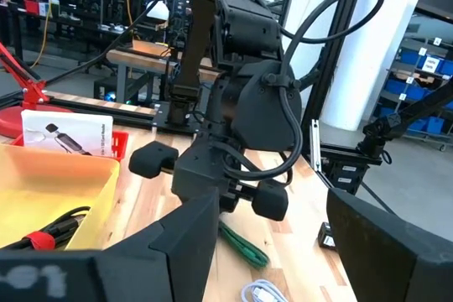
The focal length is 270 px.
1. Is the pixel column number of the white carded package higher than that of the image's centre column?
no
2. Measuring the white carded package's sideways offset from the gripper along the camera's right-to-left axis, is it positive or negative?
positive
